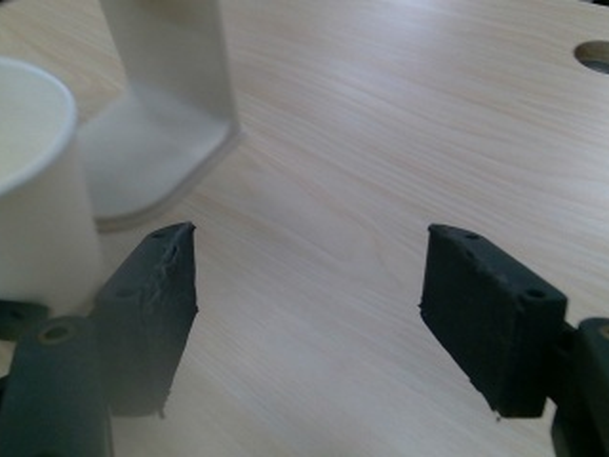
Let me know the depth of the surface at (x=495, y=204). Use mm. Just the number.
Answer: 256
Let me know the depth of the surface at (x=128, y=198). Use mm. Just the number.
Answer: 247
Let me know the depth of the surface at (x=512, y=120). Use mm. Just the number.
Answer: 301
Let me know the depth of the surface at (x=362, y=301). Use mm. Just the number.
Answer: 218
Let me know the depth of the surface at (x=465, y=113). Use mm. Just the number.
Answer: 306
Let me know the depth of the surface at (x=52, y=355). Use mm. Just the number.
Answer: 60
